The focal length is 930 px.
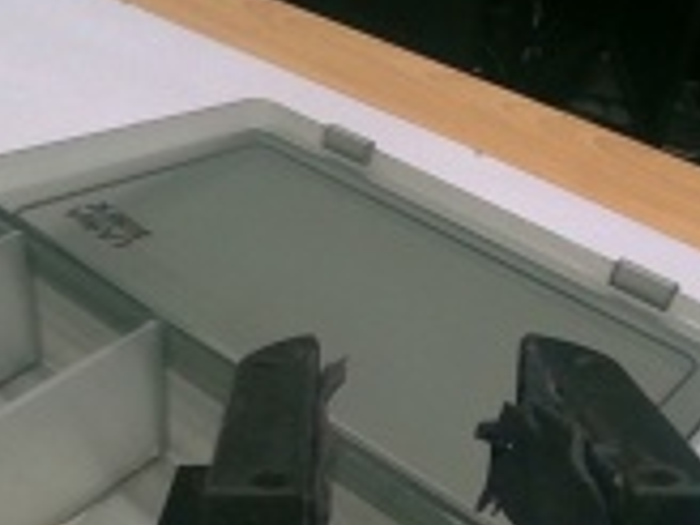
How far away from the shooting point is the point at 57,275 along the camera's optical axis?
219 mm

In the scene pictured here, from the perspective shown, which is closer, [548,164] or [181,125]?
[181,125]

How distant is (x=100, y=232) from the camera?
30.0cm

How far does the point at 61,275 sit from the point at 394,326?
0.10 m

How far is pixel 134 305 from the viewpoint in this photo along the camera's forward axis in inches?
7.94

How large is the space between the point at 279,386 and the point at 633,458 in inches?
1.31

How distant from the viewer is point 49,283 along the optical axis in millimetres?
224

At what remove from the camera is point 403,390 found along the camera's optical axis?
25.1 centimetres

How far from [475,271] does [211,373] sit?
12.7 cm

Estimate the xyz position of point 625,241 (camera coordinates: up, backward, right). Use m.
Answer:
(0.007, -0.321, 0.094)

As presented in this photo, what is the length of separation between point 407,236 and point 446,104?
148 millimetres

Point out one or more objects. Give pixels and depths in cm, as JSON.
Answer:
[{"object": "lid", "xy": [377, 279], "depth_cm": 29.1}]

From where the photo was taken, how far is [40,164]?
32.7cm

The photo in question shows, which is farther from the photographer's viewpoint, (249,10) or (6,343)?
(249,10)

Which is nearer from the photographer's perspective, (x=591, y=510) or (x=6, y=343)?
(x=591, y=510)

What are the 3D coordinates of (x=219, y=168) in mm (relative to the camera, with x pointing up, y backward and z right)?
(33, -337, -46)

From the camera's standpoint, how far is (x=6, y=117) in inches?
14.08

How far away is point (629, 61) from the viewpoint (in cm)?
194.9
